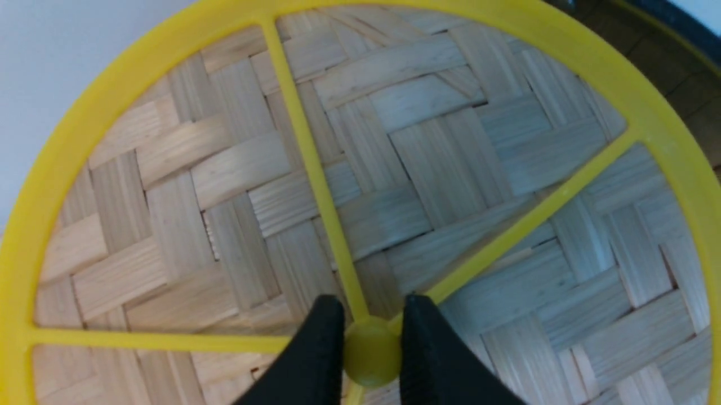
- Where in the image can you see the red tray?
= Not visible
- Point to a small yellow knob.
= <372, 351>
